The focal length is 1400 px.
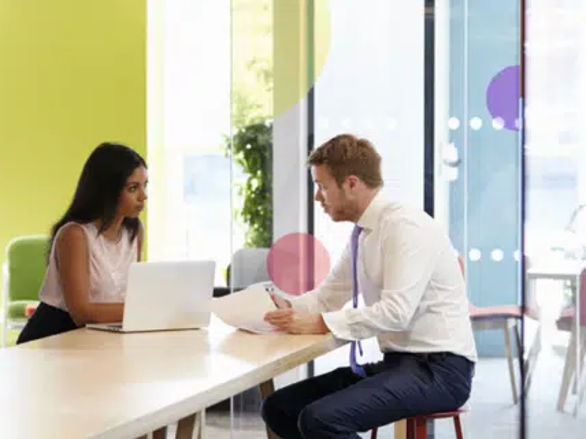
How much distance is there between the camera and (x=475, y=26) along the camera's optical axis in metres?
5.85

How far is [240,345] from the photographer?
401 centimetres

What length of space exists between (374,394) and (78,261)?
3.62 ft

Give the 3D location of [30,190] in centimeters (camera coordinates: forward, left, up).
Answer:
(900, 169, 19)

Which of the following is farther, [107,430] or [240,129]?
[240,129]

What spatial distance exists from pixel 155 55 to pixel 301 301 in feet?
15.4

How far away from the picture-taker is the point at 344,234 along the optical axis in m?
5.81

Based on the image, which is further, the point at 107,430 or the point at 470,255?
the point at 470,255

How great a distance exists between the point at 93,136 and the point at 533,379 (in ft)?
13.3

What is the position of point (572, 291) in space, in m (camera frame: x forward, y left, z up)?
(5.79, -1.16, -0.30)

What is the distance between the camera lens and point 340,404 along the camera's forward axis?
3923mm

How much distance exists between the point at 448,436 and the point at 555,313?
682 mm

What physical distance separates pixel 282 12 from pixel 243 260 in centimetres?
104

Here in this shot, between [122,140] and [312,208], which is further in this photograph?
[122,140]

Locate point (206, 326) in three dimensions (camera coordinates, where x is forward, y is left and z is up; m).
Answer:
(4.52, 0.28, -0.35)

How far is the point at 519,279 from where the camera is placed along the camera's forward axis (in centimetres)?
585

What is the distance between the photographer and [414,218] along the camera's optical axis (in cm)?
407

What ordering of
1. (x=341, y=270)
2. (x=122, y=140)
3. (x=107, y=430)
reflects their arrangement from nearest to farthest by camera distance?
(x=107, y=430) → (x=341, y=270) → (x=122, y=140)

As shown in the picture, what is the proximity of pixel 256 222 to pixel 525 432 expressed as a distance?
141 centimetres

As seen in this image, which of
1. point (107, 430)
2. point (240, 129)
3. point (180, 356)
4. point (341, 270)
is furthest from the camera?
point (240, 129)

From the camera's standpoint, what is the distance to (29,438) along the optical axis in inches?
97.4

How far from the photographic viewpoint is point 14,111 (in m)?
9.04

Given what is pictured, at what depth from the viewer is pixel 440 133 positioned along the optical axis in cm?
583
